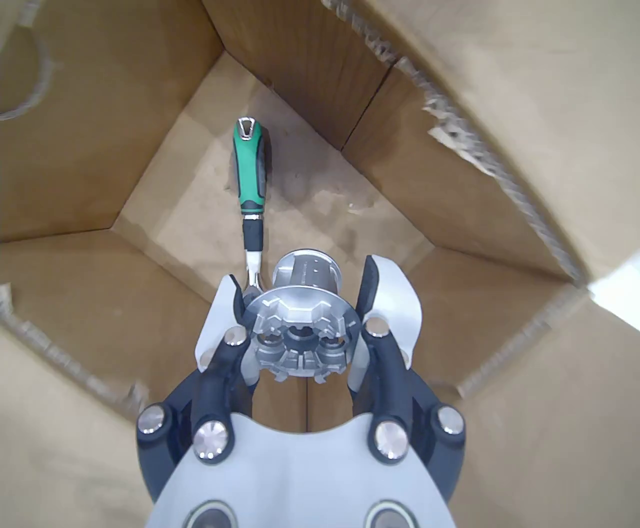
Give the depth of the surface at column 328, row 164 relative to the camera. Report lengths in inches. No need to be exact.
10 in
Give the depth of the surface at column 124, row 77 relative to the camera. Report lengths in inches. No need to be exact.
6 in
Give the depth of the surface at column 73, row 101 relative to the camera. Report lengths in inches. No need to be exact.
6 in
Give the depth of the surface at column 527, row 116 relative to the camera. Report lengths in inches. No need to be exact.
3 in
Give the depth of the surface at column 345, row 154 relative to the camera. Report lengths in inches. No need to be exact.
9 in
Give the depth of the surface at column 434, row 45 relative to the camera. Report lengths in inches. No need to be exact.
3 in
Estimate the real-world distance between the surface at column 97, row 44 and the surface at column 527, row 116. Report lengths in inches. No need to be exact.
9 in
